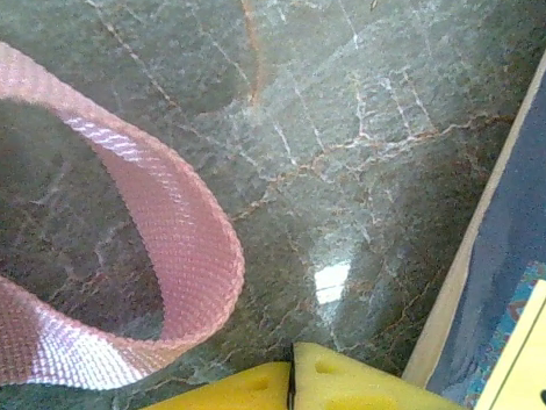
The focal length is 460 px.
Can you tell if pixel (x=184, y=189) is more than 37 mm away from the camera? Yes
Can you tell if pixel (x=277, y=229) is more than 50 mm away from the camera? Yes
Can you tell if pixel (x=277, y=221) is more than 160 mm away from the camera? No
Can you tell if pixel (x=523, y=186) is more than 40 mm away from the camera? Yes
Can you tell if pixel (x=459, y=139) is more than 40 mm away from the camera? Yes
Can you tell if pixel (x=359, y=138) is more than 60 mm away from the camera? Yes
